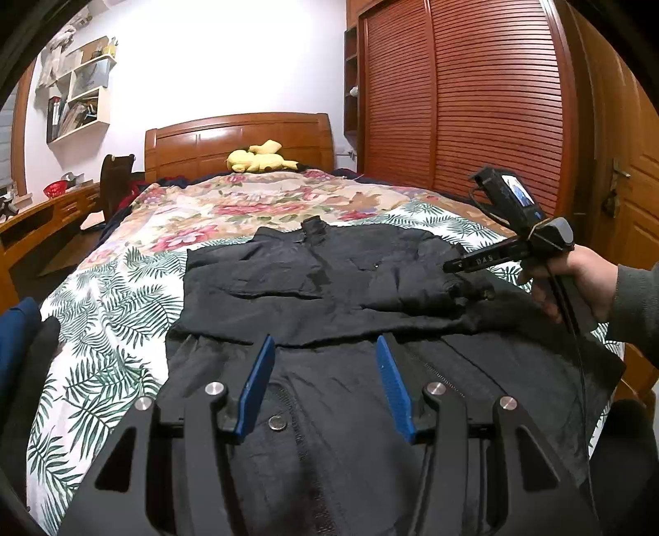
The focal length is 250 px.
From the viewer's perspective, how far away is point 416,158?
123.4 cm

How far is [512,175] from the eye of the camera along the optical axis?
0.242 metres

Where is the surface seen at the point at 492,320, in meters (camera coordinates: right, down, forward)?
(0.212, 0.059, 0.272)

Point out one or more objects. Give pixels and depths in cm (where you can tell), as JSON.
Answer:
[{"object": "large black jacket", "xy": [330, 280], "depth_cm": 40.0}, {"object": "snap button", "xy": [277, 423], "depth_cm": 16.7}, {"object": "yellow plush toy", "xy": [260, 159], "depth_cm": 156.9}, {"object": "desk", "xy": [37, 223]}, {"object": "wooden wardrobe", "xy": [461, 95], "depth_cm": 81.3}, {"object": "wooden headboard", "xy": [239, 140], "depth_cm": 160.7}]

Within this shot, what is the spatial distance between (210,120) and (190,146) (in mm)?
254

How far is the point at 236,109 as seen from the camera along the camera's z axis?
1580mm

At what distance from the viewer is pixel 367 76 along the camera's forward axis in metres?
1.407

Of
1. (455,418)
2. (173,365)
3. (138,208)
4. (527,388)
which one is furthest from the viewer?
(138,208)

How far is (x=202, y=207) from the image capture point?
1.023 m

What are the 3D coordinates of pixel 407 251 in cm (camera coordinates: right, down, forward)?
(16.5, -4.7, 50.1)

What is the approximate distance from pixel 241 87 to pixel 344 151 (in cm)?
107.9

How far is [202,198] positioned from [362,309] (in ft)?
3.822

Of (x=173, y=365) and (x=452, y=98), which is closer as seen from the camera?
(x=173, y=365)

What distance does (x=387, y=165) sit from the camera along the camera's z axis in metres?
1.498

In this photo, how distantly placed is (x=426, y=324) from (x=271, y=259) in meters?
0.303

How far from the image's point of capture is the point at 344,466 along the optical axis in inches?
5.27

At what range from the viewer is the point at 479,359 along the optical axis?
225 mm

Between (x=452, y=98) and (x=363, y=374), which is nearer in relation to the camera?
(x=363, y=374)
